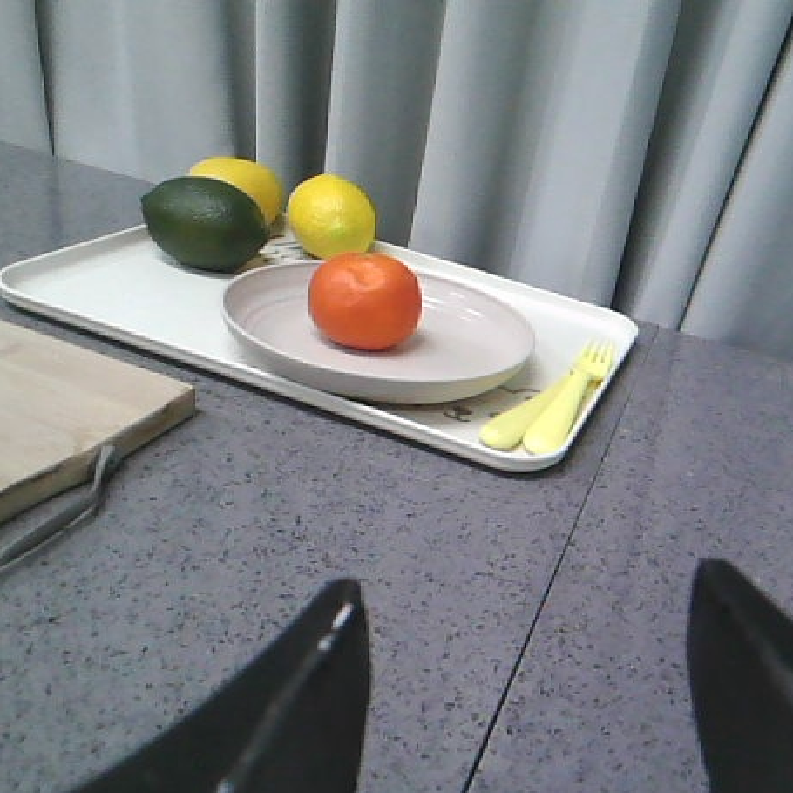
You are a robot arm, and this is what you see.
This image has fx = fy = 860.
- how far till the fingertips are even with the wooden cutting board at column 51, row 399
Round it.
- 29 centimetres.
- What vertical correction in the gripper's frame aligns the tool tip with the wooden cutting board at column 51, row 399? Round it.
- 8 centimetres down.
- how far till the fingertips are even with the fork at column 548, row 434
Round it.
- 35 centimetres.
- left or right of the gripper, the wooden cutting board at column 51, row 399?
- Left.
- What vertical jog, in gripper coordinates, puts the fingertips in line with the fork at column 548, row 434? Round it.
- 12 centimetres down.
